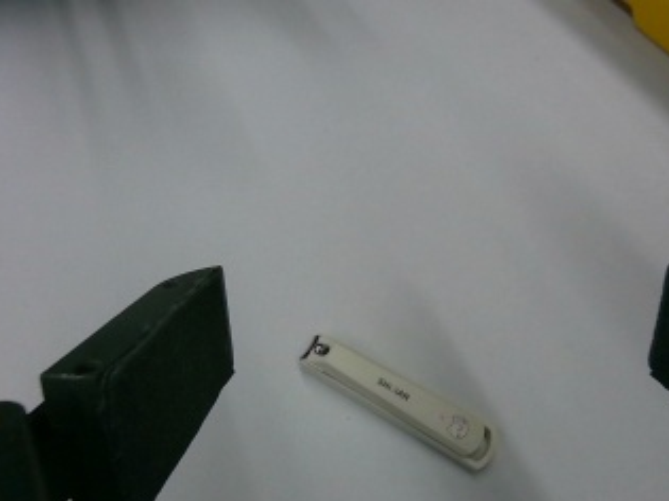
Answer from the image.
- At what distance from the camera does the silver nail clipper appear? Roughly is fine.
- 15 centimetres.
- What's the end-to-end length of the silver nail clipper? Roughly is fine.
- 7 centimetres.
